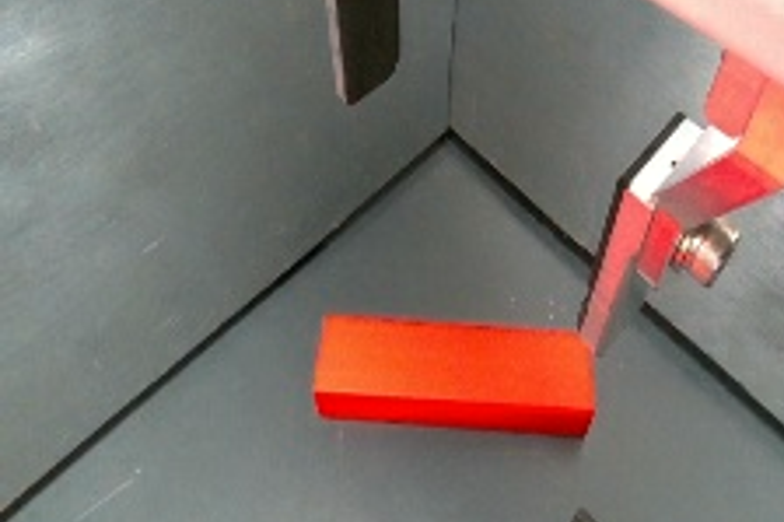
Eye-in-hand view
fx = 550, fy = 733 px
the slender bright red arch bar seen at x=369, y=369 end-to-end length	149 millimeters
